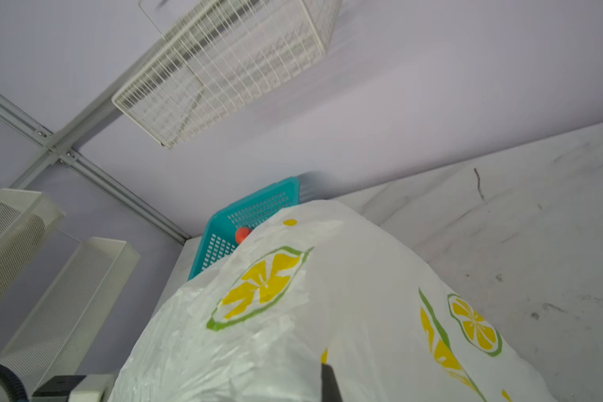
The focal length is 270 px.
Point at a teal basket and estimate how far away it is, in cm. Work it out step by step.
Position in the image: (247, 213)
Opposite edges: (197, 252), (298, 178)
Apparent span = √((298 − 197)² + (252 − 178)²) = 125 px
Real span ≈ 27.5 cm
Distance = focal length × real span ÷ apparent span = 270 × 27.5 ÷ 125 = 59.4 cm
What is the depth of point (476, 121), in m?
0.450
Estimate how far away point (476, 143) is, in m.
0.480
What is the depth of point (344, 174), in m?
0.590
